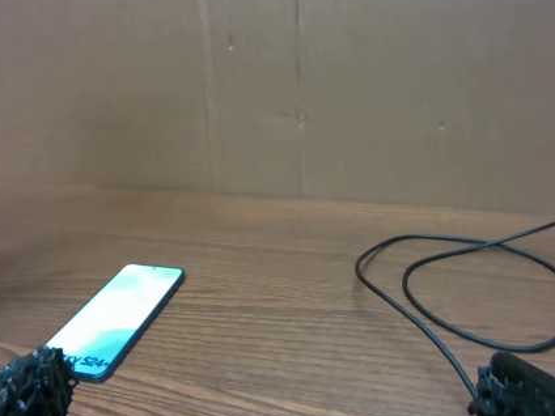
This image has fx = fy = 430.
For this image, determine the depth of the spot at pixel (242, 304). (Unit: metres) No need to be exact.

0.42

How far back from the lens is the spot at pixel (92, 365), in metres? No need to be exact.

0.34

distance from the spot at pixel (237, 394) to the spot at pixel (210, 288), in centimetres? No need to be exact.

15

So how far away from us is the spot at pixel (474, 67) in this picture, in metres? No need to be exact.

0.52

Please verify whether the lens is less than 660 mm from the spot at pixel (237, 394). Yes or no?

Yes

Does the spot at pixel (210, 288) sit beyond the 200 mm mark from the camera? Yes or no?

Yes

